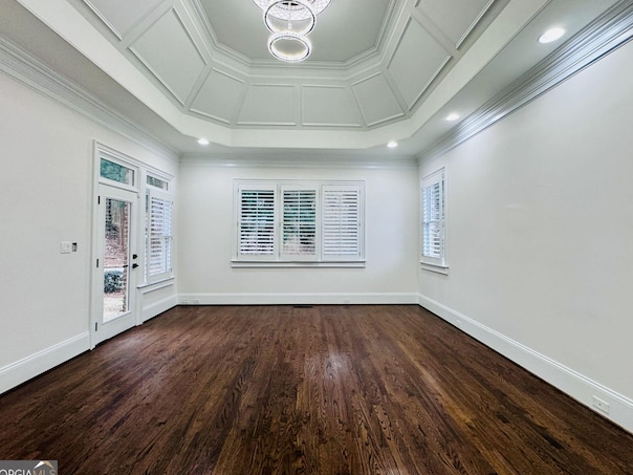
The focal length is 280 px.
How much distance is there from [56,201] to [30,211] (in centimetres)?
27

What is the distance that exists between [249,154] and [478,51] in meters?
3.82

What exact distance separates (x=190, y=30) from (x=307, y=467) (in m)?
4.30

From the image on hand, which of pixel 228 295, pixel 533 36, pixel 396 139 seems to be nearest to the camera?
pixel 533 36

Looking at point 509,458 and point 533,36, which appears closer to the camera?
point 509,458

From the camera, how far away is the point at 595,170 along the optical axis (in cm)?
220

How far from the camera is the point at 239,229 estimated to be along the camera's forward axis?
17.8ft

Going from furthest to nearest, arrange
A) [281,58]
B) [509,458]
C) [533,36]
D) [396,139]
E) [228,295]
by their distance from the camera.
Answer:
[228,295], [396,139], [281,58], [533,36], [509,458]

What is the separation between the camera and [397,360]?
306 cm

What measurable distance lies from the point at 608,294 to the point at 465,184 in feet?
7.28

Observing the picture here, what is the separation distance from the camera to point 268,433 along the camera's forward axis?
192 cm

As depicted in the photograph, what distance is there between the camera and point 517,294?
9.82 ft

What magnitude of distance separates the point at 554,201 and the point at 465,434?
2.14 metres

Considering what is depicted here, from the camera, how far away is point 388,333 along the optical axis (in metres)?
3.87

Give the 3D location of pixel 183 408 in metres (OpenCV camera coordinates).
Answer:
(-1.03, 1.33, 2.20)

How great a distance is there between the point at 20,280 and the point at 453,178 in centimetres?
525

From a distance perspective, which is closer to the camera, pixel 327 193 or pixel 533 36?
pixel 533 36

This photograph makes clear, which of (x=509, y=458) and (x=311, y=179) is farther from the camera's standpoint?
(x=311, y=179)

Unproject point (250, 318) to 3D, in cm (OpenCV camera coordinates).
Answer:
(-107, 132, 461)

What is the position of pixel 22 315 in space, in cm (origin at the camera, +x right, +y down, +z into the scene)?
(-266, 70, 255)

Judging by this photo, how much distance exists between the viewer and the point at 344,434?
74.9 inches

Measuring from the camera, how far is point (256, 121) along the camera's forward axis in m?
4.73

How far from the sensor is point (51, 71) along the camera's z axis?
271 cm
